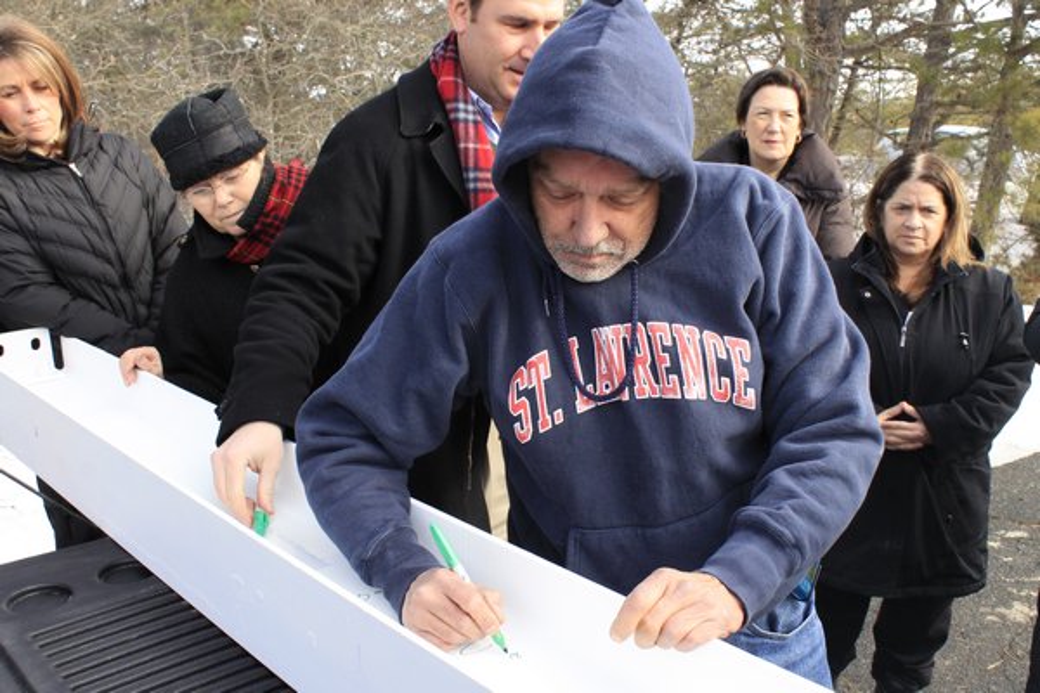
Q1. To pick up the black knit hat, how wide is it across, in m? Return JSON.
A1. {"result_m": 0.19}

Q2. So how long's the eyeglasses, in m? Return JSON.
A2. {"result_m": 0.15}

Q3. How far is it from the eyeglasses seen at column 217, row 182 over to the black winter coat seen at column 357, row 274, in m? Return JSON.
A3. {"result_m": 0.55}

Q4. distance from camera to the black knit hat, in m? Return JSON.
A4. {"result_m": 2.87}

